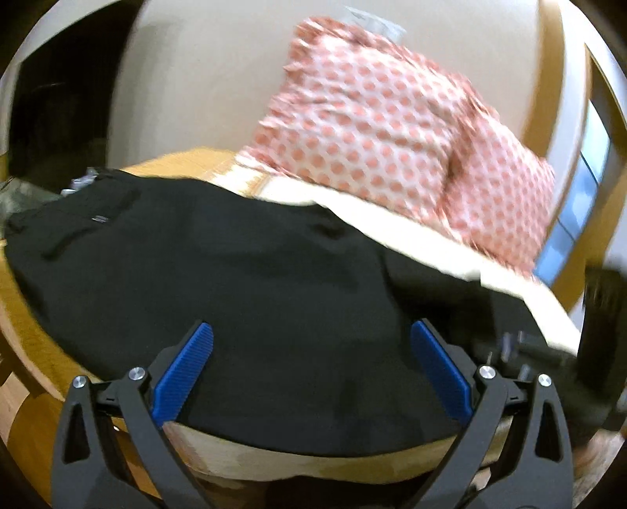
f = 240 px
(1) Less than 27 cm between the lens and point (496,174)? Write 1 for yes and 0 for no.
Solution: 0
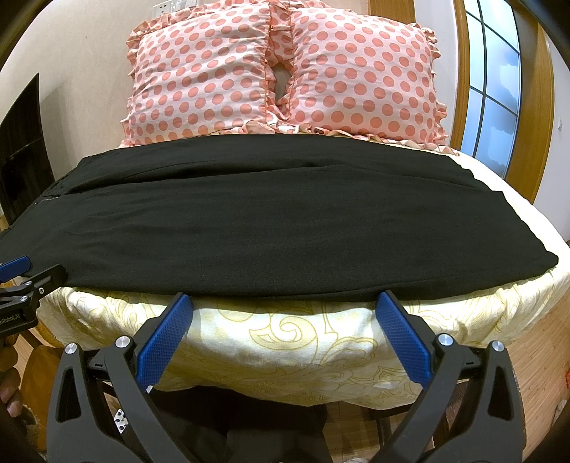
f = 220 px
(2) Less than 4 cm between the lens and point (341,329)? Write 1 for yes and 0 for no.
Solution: 0
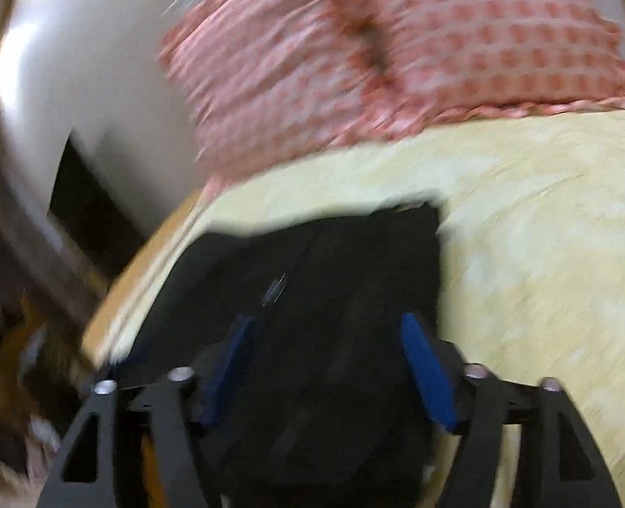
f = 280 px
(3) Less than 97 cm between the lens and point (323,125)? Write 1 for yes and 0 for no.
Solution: 1
